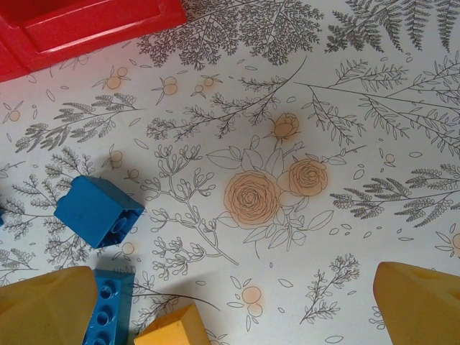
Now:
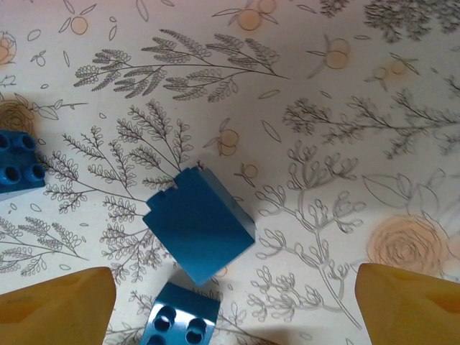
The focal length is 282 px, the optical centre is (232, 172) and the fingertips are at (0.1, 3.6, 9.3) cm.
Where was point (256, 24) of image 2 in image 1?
[118, 84]
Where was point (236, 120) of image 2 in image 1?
[118, 143]
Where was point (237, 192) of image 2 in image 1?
[128, 190]
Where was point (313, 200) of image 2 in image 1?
[178, 181]
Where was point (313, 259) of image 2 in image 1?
[190, 221]
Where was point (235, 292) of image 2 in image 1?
[143, 262]
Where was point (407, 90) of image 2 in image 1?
[218, 93]
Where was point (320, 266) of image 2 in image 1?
[196, 225]
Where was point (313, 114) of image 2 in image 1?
[164, 125]
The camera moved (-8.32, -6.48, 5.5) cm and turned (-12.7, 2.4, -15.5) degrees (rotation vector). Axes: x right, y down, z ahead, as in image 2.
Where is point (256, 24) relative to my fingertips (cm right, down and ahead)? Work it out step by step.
Same point in image 1: (118, 84)
Lens distortion: small
Without the rotation = (118, 84) rotated by (12.7, -2.4, 15.5) degrees = (131, -27)
Parallax in x = 131 - 256 = -125 px
Pixels from centre = 131 - 232 = -101 px
Depth = (focal length * move right - pixels from centre * move ahead) / parallax = (282 * (-8.32) - (-101) * 5.5) / (-125) = (-2346.24 - (-555.5)) / (-125) = -1790.74 / (-125) = 14.3 cm
Right of the camera = (x - centre x) * depth / focal length = (256 - 232) * 14.3 / 282 = 1.2 cm
Down from the camera = (y - centre y) * depth / focal length = (24 - 172) * 14.3 / 282 = -7.5 cm
From the fingertips = (right, down, depth) - fingertips = (1.2, -7.5, 14.3) - (0.1, 3.6, 9.3) = (1.1, -11.1, 5.0) cm
Between the fingers? no
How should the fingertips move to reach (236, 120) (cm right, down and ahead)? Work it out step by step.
Same point in image 1: (118, 143)
Lens distortion: small
Without the rotation = (118, 143) rotated by (12.7, -2.4, 15.5) degrees = (118, 42)
Parallax in x = 118 - 236 = -118 px
Pixels from centre = 118 - 232 = -114 px
Depth = (focal length * move right - pixels from centre * move ahead) / parallax = (282 * (-8.32) - (-114) * 5.5) / (-118) = (-2346.24 - (-627)) / (-118) = -1719.24 / (-118) = 14.6 cm
Right of the camera = (x - centre x) * depth / focal length = (236 - 232) * 14.6 / 282 = 0.2 cm
Down from the camera = (y - centre y) * depth / focal length = (120 - 172) * 14.6 / 282 = -2.7 cm
From the fingertips = (right, down, depth) - fingertips = (0.2, -2.7, 14.6) - (0.1, 3.6, 9.3) = (0.1, -6.3, 5.3) cm
Between the fingers? no
